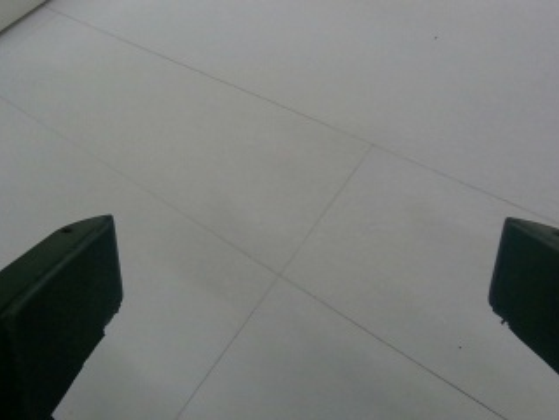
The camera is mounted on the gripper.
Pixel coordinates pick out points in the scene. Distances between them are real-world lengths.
Q: distance between the spot at <231, 107> and the spot at <126, 252>? No need to be exact. Spell it out.
A: One hundred twelve millimetres.
Q: Find the distance between the spot at <481, 30> and the camera. No need to be exact. Spell it out.
A: Two hundred fifty-three millimetres.
Q: Figure out whether the spot at <126, 252> or the spot at <55, 279> is nearer the camera.
A: The spot at <55, 279>.
Q: Camera-to-spot at <334, 175> range? No need to be exact. Spell it out.
A: Two hundred ten millimetres.
